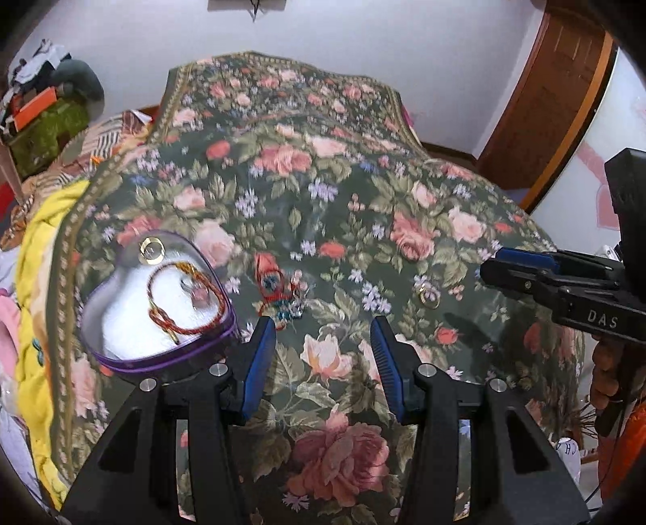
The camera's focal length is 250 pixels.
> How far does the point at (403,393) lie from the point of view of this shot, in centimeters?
6.5 cm
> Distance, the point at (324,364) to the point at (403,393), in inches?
3.6 in
